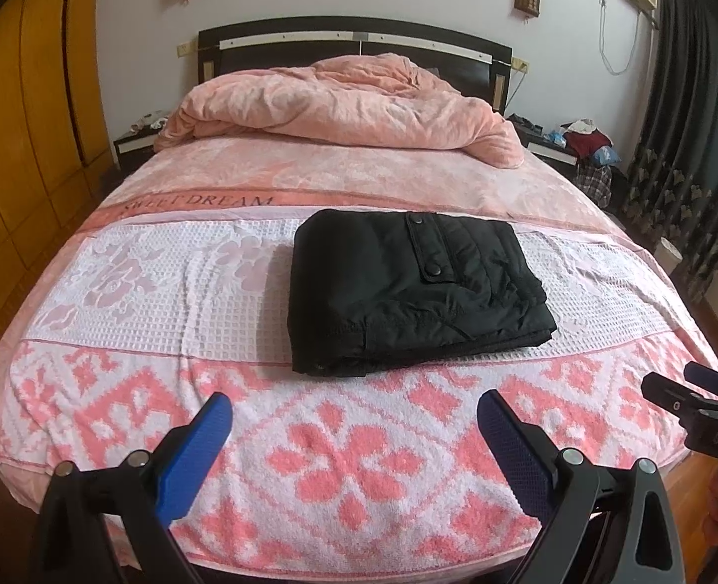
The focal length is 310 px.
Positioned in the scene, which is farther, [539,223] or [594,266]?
[539,223]

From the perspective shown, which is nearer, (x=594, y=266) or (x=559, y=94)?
(x=594, y=266)

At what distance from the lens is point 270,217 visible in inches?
21.52

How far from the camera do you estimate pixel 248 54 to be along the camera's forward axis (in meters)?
1.30

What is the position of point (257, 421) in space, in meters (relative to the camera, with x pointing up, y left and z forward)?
(-0.130, 0.102, 0.278)

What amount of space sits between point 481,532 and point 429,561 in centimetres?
5.3

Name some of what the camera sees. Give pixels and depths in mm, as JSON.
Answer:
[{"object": "bed", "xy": [105, 414], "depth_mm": 245}, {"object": "dark nightstand", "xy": [132, 147], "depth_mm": 1282}, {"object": "rumpled pink duvet", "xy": [345, 105], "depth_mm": 823}, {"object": "black pants", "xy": [409, 285], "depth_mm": 350}, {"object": "dark headboard", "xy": [355, 40], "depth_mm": 1317}]

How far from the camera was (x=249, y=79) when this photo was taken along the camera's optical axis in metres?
0.89

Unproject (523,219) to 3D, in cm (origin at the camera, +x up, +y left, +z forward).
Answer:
(17.2, -38.4, 63.1)

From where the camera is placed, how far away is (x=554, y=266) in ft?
1.66

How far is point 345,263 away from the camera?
352 millimetres

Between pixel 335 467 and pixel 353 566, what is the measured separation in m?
0.10

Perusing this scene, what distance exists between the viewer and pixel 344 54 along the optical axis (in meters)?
1.37

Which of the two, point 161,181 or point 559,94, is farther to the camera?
point 559,94

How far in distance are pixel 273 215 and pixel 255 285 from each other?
191 millimetres

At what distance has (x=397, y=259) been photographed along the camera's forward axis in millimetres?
367

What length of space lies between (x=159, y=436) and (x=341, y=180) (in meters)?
0.62

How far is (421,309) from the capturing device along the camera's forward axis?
0.32 metres
